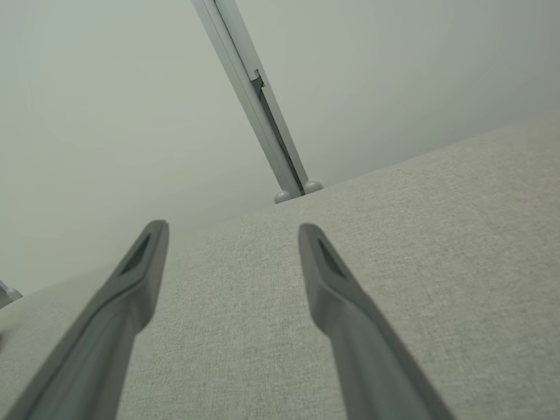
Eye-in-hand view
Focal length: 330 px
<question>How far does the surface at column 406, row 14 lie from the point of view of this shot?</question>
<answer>22 inches</answer>
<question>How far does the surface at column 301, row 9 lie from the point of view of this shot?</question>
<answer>22 inches</answer>
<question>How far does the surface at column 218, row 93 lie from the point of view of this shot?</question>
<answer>25 inches</answer>
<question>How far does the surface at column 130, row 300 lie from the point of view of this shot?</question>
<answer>3 inches</answer>
